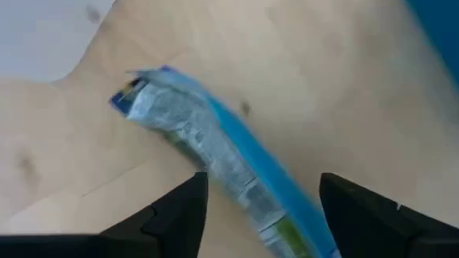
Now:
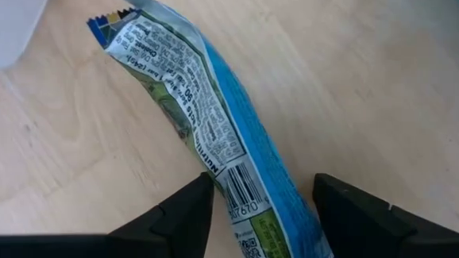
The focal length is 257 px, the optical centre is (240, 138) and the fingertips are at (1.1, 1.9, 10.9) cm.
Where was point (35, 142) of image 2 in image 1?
[76, 148]
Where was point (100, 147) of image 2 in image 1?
[135, 157]
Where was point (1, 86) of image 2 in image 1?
[51, 96]
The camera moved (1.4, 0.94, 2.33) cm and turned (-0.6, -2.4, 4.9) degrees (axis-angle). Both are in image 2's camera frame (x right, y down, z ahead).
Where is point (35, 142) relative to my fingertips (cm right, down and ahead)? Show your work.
In image 1: (76, 148)
Lens distortion: small
Corrected for the turn = (76, 148) rotated by (0.6, 2.4, -4.9) degrees = (92, 158)
Shift in x = 92 − 35 = 57 px
Pixels from centre = 92 − 240 = -148 px
Depth = (focal length × move right − pixels from centre × move ahead) / shift = (257 × 1.4 − (-148) × 2.33) / 57 = (359.8 − (-344.84)) / 57 = 704.64 / 57 = 12.4 cm
Right of the camera ≈ -10.1 cm
Down from the camera ≈ 0.2 cm
From the fingertips = (right, down, depth) − fingertips = (-10.1, 0.2, 12.4) − (1.1, 1.9, 10.9) = (-11.2, -1.7, 1.5) cm
Between the fingers? no
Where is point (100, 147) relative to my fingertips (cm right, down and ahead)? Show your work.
In image 1: (135, 157)
Lens distortion: small
Corrected for the turn = (135, 157) rotated by (0.6, 2.4, -4.9) degrees = (149, 162)
Shift in x = 149 − 100 = 49 px
Pixels from centre = 149 − 240 = -91 px
Depth = (focal length × move right − pixels from centre × move ahead) / shift = (257 × 1.4 − (-91) × 2.33) / 49 = (359.8 − (-212.03)) / 49 = 571.83 / 49 = 11.7 cm
Right of the camera = (x − centre x) × depth / focal length = (100 − 240) × 11.7 / 257 = -6.4 cm
Down from the camera = (y − centre y) × depth / focal length = (147 − 138) × 11.7 / 257 = 0.4 cm
From the fingertips = (right, down, depth) − fingertips = (-6.4, 0.4, 11.7) − (1.1, 1.9, 10.9) = (-7.5, -1.5, 0.8) cm
Between the fingers? no
